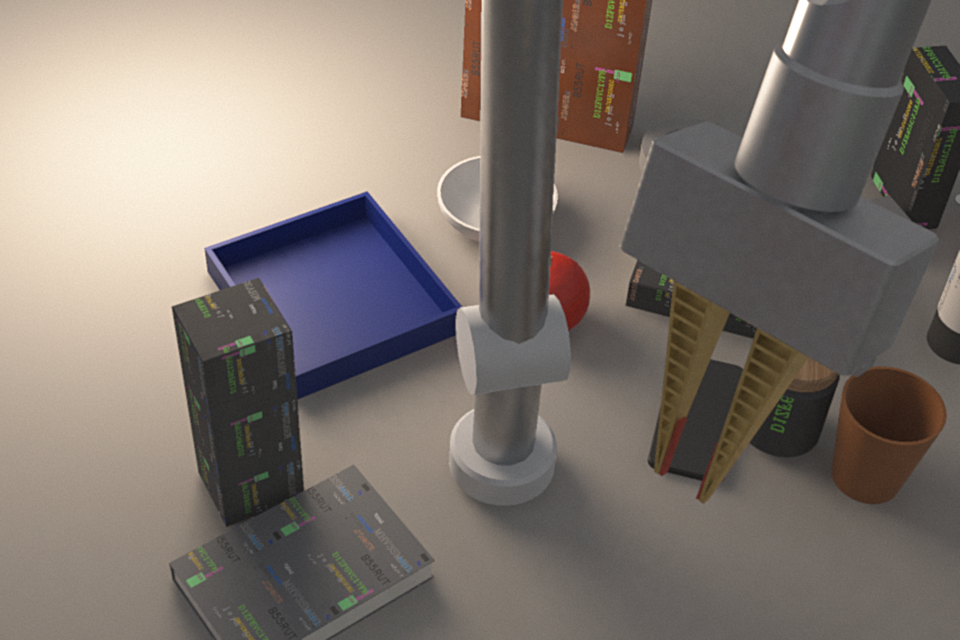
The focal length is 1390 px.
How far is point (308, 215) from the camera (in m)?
1.417
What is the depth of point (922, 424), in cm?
121.3
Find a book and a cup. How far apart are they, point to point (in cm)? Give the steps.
Book: pixel (304, 565), depth ≈ 113.1 cm
Cup: pixel (890, 417), depth ≈ 124.0 cm
Difference in the image plane ≈ 52.3 cm
Depth difference = 124.0 - 113.1 = 10.9 cm
Straight-line distance = sqrt(difference in the image plane^2 + depth difference^2) = sqrt(52.3^2 + 10.9^2) = 53.4 cm
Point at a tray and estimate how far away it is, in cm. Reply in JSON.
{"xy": [341, 288], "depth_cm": 138.8}
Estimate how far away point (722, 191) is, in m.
0.662
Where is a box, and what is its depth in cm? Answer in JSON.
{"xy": [241, 398], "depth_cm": 108.3}
